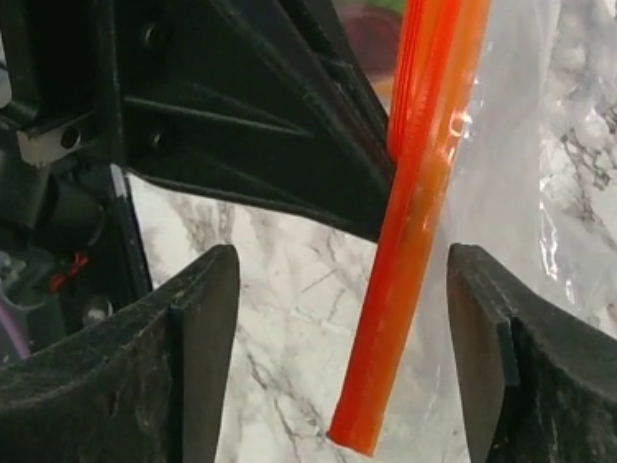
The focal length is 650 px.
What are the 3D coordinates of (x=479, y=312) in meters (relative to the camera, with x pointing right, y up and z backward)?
(0.028, -0.013, -0.103)

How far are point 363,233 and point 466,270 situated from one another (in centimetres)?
5.0

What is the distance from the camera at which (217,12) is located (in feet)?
0.502

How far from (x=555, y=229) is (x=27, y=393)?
0.405 metres

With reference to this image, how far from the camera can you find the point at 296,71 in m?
0.149

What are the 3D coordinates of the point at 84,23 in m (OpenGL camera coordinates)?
(-0.055, 0.051, -0.159)

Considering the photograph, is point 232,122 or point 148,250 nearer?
point 232,122

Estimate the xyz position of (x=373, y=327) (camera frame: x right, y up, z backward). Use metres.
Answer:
(0.017, -0.024, -0.165)

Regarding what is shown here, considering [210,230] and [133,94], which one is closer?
[133,94]

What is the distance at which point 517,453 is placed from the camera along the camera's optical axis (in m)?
0.082

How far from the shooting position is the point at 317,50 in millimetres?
160

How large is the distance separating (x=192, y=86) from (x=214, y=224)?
0.386 metres

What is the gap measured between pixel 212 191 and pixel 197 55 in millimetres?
36

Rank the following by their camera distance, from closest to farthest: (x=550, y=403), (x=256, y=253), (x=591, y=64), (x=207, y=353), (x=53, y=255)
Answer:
1. (x=550, y=403)
2. (x=207, y=353)
3. (x=591, y=64)
4. (x=256, y=253)
5. (x=53, y=255)

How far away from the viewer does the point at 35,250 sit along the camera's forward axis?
54.5 cm

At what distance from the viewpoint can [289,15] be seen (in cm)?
15.8

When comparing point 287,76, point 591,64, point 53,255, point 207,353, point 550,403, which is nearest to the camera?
point 550,403

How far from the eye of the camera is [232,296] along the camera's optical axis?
5.54 inches

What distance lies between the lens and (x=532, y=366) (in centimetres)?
8.2

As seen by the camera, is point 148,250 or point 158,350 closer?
point 158,350

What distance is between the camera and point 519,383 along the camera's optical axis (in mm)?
79

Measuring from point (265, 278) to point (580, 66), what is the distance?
11.31 inches

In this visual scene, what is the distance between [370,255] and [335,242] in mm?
31
